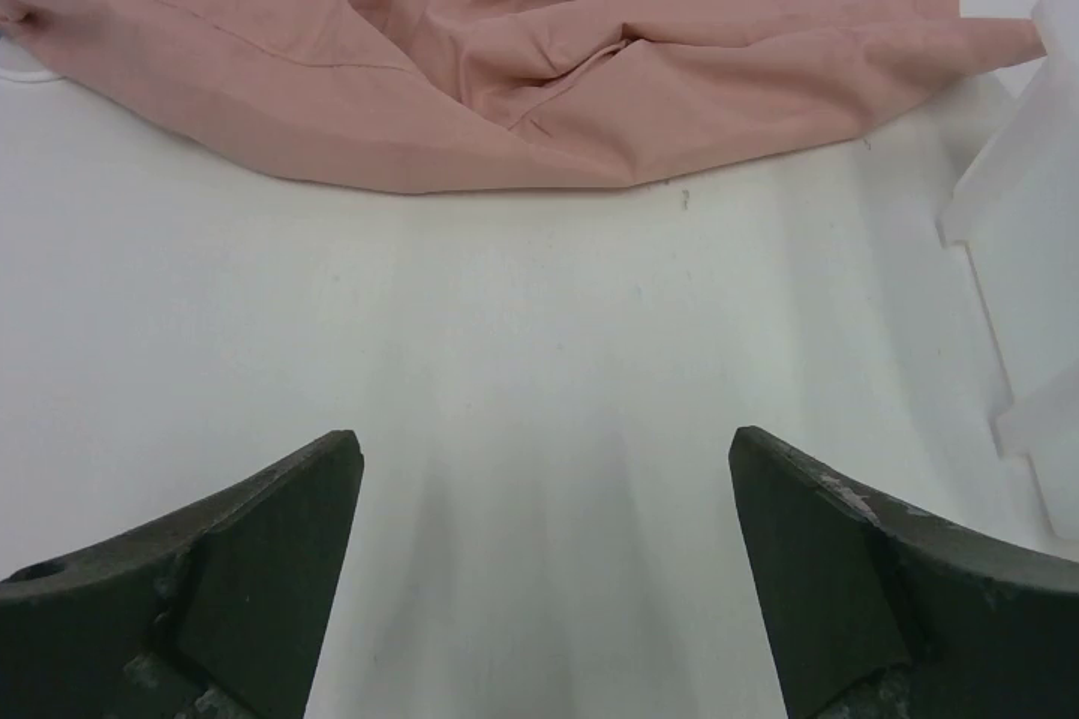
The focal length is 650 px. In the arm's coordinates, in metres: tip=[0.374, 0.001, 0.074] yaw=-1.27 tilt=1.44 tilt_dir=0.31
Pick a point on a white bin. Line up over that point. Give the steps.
White bin: pixel (1061, 213)
Going straight down, the gripper lands at: (556, 526)
Offset right in the image ≈ 0.157 m
Offset up in the image ≈ 0.079 m
Image right, in the arm's axes = (cos(yaw), sin(yaw)) = (cos(-1.27), sin(-1.27)) = (0.296, -0.955)
Image up, in the arm's axes = (-sin(yaw), cos(yaw)) = (0.955, 0.296)
Move = offset right × image right + offset up × image up = 0.157 × (0.296, -0.955) + 0.079 × (0.955, 0.296) = (0.122, -0.127) m
Goal = tip + move = (0.374, 0.001) + (0.122, -0.127) = (0.496, -0.126) m
Length of the move = √(0.122² + (-0.127)²) = 0.176 m
Already lined up (within 0.02 m)? 0.176 ≥ 0.02, so no
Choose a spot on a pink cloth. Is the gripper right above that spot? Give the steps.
Pink cloth: pixel (400, 96)
Going straight down, the gripper lands at: (556, 526)
Offset right in the image ≈ -0.058 m
Offset up in the image ≈ 0.159 m
Image right, in the arm's axes = (cos(yaw), sin(yaw)) = (cos(-1.27), sin(-1.27)) = (0.296, -0.955)
Image up, in the arm's axes = (-sin(yaw), cos(yaw)) = (0.955, 0.296)
Move = offset right × image right + offset up × image up = -0.058 × (0.296, -0.955) + 0.159 × (0.955, 0.296) = (0.135, 0.102) m
Goal = tip + move = (0.374, 0.001) + (0.135, 0.102) = (0.509, 0.103) m
Length of the move = √(0.135² + 0.102²) = 0.169 m
Lined up (within 0.02 m)? 0.169 ≥ 0.02, so no
